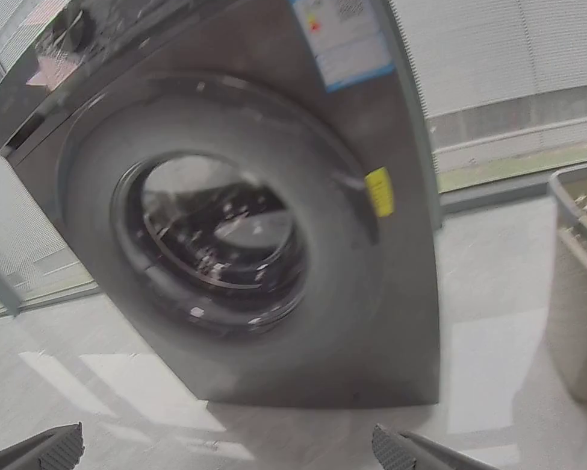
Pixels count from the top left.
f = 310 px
Comparing the surface at (39,366) and the surface at (379,270), the smaller distance from the camera belongs to the surface at (379,270).
Comparing how far the surface at (409,139) and the surface at (97,351) are from the camera, the nearer is the surface at (409,139).
The surface at (114,143) sits 14.3in from the camera.
The distance from the camera to the surface at (88,249) is 18.5in.
From the lens, the surface at (25,264) is about 65.6in away.
